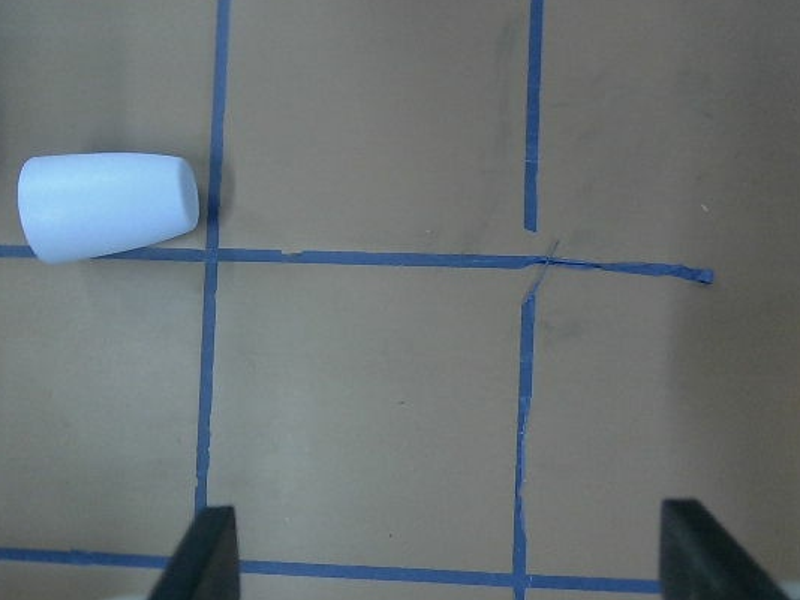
Compared with the jaws, the cup located at 87,205 is off to the left.
Along the gripper's pointing direction, the cup located at 87,205 lies ahead of the fingertips by 12.5 inches.
